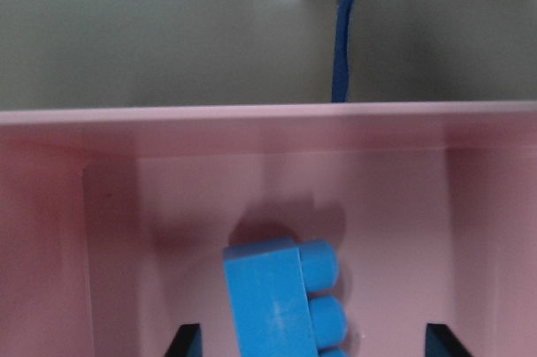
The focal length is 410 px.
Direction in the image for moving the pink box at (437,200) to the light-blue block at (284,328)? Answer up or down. down
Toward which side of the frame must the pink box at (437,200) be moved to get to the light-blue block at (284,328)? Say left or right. left
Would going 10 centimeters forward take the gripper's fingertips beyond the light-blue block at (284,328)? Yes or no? Yes
